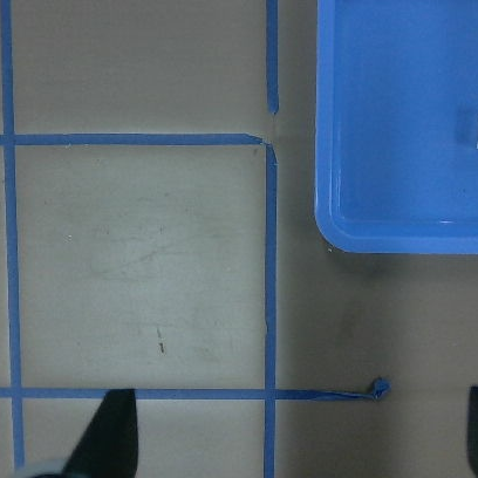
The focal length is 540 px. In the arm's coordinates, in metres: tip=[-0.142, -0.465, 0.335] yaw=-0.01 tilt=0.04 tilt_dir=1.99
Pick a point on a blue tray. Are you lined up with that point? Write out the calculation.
Blue tray: pixel (443, 29)
Spot straight below the gripper: (282, 234)
Error right in the image ≈ 0.145 m
Error up in the image ≈ 0.182 m
Image right, in the arm's axes = (cos(yaw), sin(yaw)) = (cos(-0.01), sin(-0.01)) = (1.000, -0.010)
Image up, in the arm's axes = (-sin(yaw), cos(yaw)) = (0.010, 1.000)
Move = error right × image right + error up × image up = 0.145 × (1.000, -0.010) + 0.182 × (0.010, 1.000) = (0.147, 0.181) m
New position = tip + move = (-0.142, -0.465) + (0.147, 0.181) = (0.005, -0.284) m
Length of the move = √(0.147² + 0.181²) = 0.233 m
Lined up (within 0.02 m)? 0.233 ≥ 0.02, so no
